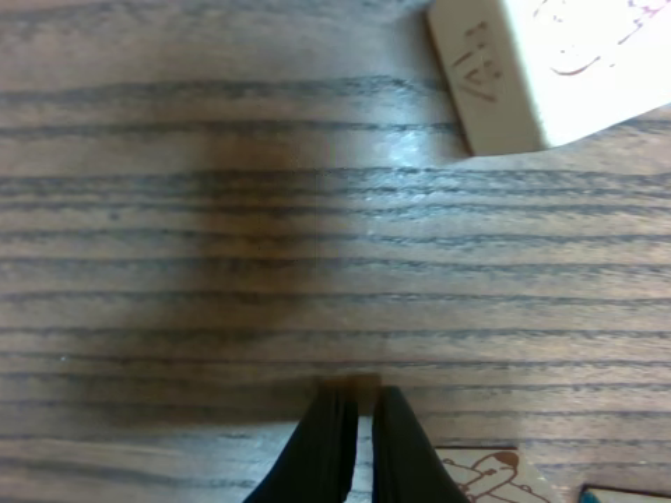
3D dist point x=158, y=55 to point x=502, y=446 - 4.4 inches
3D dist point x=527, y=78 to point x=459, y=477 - 3.4 inches
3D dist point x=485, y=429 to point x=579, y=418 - 0.9 inches
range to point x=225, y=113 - 3.5 inches
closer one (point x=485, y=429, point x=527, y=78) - point x=527, y=78
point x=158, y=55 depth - 3.4 inches
